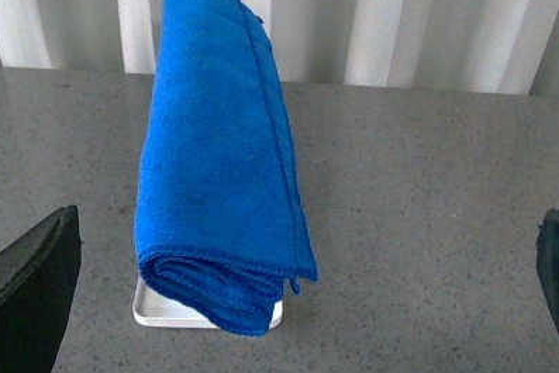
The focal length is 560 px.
1. left/right distance from the fingertips to the towel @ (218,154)
2.9 cm to the left
2. How far ahead of your fingertips is the towel, counting only the way the gripper faces?
20.2 cm
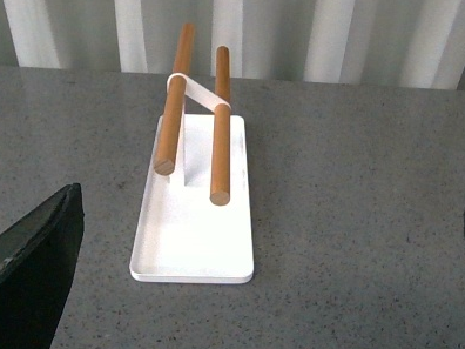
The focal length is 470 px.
3. left/right distance from the fingertips to the white tray @ (194,228)
4.0 cm to the left
4. How far ahead of your fingertips is the white tray @ (194,228), counting only the way the gripper faces?
25.0 cm
